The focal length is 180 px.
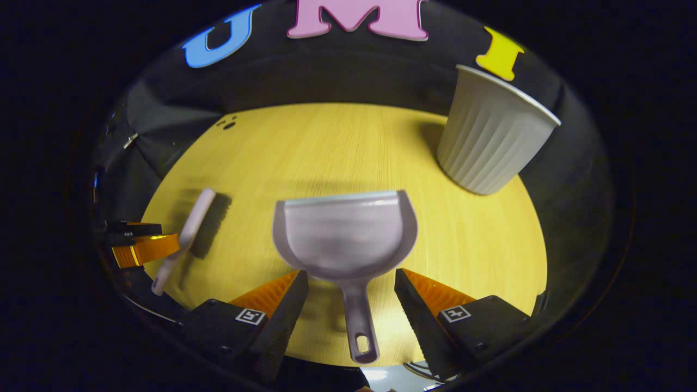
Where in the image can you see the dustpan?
[345, 239]

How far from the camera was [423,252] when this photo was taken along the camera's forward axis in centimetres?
21.8

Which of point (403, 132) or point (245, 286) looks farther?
point (403, 132)

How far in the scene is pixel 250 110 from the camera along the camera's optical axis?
18.91 inches

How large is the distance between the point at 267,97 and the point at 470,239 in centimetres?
69.1

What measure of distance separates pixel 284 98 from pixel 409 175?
1.570 ft

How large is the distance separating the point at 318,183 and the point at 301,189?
0.030 meters

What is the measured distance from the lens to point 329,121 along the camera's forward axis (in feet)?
1.299

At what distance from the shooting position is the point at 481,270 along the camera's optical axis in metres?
0.192

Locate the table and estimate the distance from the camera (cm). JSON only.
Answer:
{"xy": [490, 256], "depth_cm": 20.3}

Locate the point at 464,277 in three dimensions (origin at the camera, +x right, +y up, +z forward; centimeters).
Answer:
(16.9, -12.8, 19.0)

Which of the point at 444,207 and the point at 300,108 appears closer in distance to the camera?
the point at 444,207

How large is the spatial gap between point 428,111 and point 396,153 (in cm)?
27.2

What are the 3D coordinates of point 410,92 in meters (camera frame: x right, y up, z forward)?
(0.172, 0.344, 0.381)

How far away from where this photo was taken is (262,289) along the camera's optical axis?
99 millimetres

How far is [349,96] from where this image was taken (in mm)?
432

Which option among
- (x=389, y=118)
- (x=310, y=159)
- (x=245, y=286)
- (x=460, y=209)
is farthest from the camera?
(x=389, y=118)

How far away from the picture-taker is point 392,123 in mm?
392

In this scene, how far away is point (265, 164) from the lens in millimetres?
315
